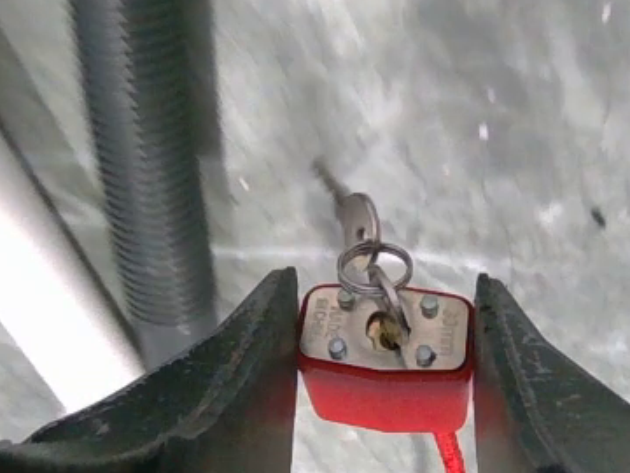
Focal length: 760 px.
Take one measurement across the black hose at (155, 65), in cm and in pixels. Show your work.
Physical size ≈ 3.0 cm
Endpoints: (82, 74), (202, 60)
Size in the image = sqrt((202 - 82)^2 + (74 - 60)^2) = 121 px
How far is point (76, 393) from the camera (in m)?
0.214
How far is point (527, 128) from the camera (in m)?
0.208
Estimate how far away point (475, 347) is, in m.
0.129
